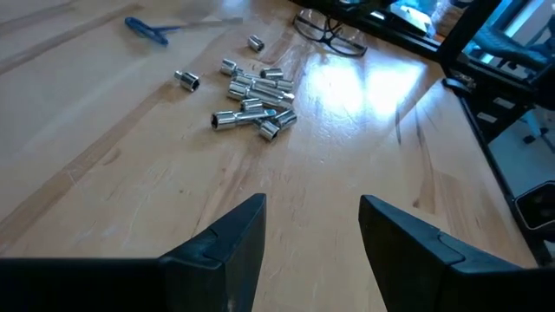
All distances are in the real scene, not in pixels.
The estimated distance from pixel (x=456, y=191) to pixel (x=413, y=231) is 295 mm.
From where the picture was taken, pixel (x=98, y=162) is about 206 mm away.
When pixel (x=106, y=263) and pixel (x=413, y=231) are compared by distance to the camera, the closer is pixel (x=106, y=263).
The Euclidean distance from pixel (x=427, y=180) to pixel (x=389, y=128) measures 85 mm.
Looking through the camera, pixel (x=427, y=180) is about 314 mm away.
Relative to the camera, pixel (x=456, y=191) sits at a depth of 315 mm.
